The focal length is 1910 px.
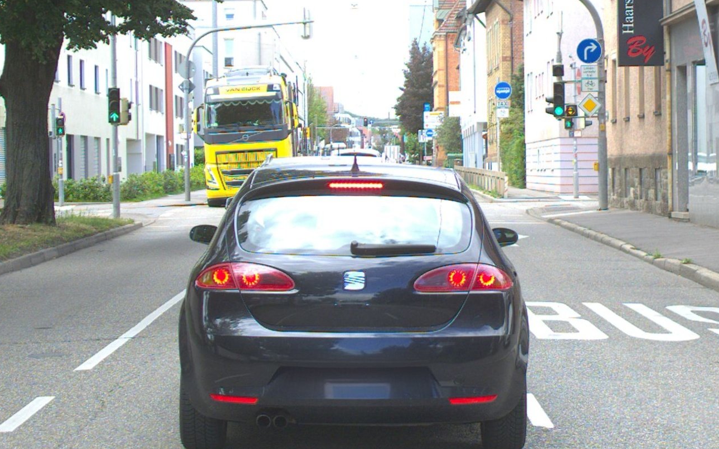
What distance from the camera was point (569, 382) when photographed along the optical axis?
508 inches

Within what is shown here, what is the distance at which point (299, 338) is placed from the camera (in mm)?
8905

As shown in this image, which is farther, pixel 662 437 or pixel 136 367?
pixel 136 367

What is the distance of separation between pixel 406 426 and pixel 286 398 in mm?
577

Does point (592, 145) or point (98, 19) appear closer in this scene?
point (98, 19)

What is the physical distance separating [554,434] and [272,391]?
7.29ft

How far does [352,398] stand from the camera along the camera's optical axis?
29.0 feet

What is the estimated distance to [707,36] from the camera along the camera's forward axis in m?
34.7

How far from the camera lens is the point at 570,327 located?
1697 centimetres

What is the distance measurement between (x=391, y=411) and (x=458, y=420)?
12.6 inches

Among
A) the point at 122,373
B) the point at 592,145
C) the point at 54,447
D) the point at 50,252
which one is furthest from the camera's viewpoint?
the point at 592,145

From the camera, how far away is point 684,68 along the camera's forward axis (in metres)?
37.2

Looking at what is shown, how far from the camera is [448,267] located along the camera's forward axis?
9000 millimetres

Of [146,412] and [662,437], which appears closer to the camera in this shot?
[662,437]

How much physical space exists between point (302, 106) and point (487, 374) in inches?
1794

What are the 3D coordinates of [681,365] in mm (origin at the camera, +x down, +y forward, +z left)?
(1035, 14075, -2376)

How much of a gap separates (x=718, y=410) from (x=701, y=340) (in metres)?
4.31

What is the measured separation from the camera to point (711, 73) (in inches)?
1366

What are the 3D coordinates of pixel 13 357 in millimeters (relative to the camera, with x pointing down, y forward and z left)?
(1046, 15183, 2738)

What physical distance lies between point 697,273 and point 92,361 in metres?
11.5

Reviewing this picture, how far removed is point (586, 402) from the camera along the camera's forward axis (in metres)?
11.9

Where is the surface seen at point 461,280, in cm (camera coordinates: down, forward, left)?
(26, 903, -48)

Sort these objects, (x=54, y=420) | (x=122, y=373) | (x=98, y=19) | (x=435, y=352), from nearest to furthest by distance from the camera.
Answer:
1. (x=435, y=352)
2. (x=54, y=420)
3. (x=122, y=373)
4. (x=98, y=19)
